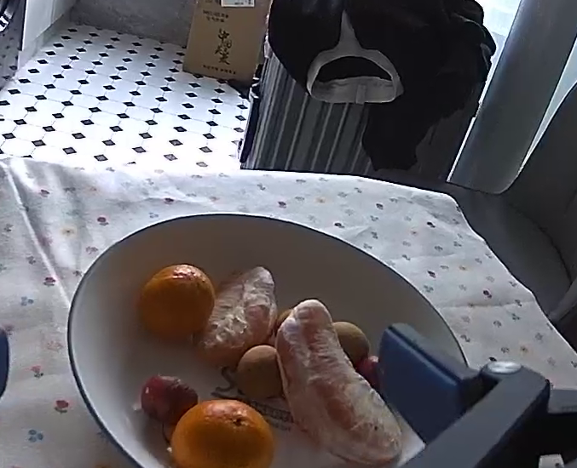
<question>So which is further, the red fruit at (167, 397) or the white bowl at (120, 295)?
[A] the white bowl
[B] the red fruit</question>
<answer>[A]</answer>
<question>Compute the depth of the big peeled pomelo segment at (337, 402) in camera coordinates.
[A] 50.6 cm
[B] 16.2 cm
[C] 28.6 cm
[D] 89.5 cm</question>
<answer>[C]</answer>
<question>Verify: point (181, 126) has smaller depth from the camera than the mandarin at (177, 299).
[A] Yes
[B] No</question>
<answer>[B]</answer>
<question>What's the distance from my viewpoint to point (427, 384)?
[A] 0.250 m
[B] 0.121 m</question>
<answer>[B]</answer>
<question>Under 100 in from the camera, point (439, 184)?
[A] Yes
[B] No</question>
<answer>[A]</answer>
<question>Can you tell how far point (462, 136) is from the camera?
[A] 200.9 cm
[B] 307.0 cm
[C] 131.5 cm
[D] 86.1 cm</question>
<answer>[C]</answer>
